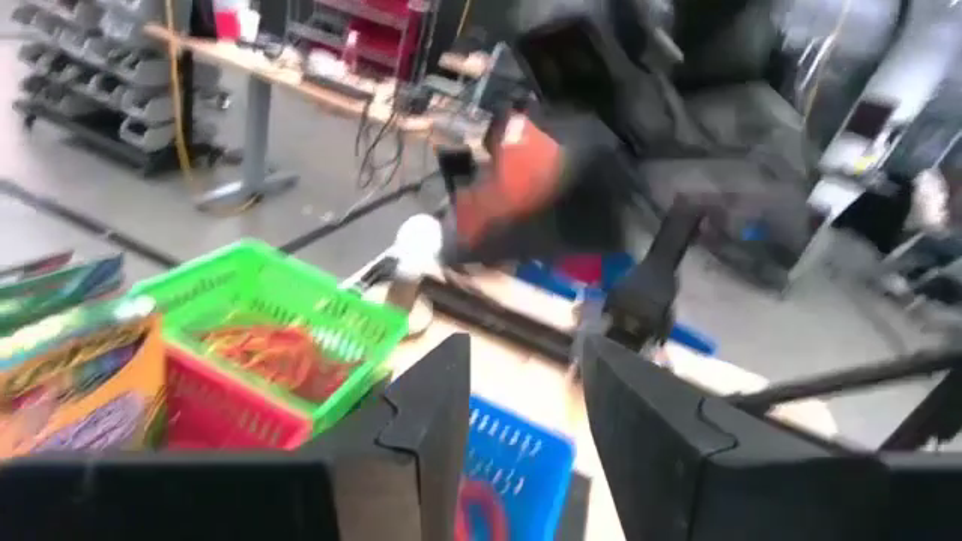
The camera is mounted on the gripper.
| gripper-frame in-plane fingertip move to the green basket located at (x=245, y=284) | Left: 198 mm, then down: 81 mm |
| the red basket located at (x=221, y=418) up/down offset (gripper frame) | Down: 107 mm |
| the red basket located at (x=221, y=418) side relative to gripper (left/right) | Left |
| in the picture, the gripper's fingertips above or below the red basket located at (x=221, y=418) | Above |
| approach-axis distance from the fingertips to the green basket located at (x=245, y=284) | 255 mm |
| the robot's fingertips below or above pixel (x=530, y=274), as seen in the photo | Below |
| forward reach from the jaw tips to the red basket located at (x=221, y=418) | 123 mm |
